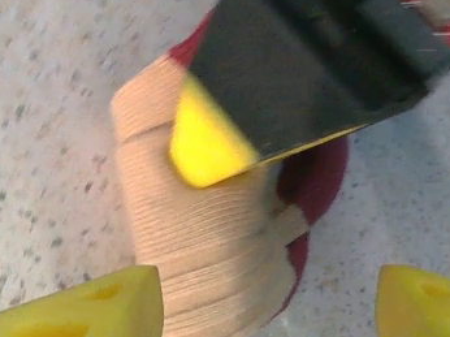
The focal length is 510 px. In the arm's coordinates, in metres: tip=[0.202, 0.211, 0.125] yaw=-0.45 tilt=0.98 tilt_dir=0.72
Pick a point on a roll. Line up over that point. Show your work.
Roll: pixel (202, 267)
Spot straight below the gripper: (108, 306)
Gap right in the picture ≈ 0.015 m
Gap up in the picture ≈ 0.011 m
Picture right, in the arm's axes = (cos(yaw), sin(yaw)) = (cos(-0.45), sin(-0.45)) = (0.900, -0.435)
Picture up, in the arm's axes = (-sin(yaw), cos(yaw)) = (0.435, 0.900)
Move = gap right × picture right + gap up × picture up = 0.015 × (0.900, -0.435) + 0.011 × (0.435, 0.900) = (0.018, 0.003) m
New position = tip + move = (0.202, 0.211) + (0.018, 0.003) = (0.220, 0.214) m
Distance to move = √(0.018² + 0.003²) = 0.018 m
Already lined up (within 0.02 m)? 0.018 < 0.02, so yes
